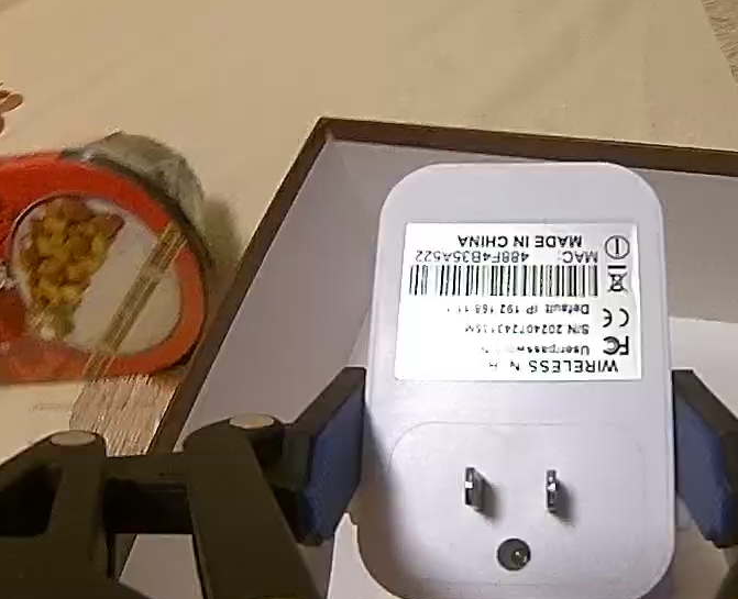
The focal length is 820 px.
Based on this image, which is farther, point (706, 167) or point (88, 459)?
point (706, 167)

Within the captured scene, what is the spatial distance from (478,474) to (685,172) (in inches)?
8.46

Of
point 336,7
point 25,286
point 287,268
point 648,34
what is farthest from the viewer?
point 336,7

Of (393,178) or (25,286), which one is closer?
(393,178)

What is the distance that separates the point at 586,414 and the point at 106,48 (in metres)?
0.63

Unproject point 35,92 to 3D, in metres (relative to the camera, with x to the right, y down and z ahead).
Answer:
(-0.290, -0.164, 0.644)

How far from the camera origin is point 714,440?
108 millimetres

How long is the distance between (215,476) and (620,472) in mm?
69

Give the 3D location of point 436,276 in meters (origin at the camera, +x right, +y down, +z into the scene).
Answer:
(0.012, -0.004, 0.146)

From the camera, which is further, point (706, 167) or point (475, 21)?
point (475, 21)

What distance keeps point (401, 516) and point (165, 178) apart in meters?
0.30

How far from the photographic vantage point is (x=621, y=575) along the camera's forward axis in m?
0.12

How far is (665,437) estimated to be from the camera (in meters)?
0.13

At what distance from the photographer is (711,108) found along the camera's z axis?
47.0 centimetres

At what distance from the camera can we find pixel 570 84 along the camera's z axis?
0.51 m

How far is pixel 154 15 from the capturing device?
2.218ft

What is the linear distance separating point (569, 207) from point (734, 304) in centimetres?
25.8

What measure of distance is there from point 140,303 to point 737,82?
386mm

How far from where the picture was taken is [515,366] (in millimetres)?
138

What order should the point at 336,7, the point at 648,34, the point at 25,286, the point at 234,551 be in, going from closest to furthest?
the point at 234,551 → the point at 25,286 → the point at 648,34 → the point at 336,7

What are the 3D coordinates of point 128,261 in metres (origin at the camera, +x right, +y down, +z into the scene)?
(-0.121, -0.017, 0.400)

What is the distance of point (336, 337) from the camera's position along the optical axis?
39.6 cm

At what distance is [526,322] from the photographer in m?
0.14
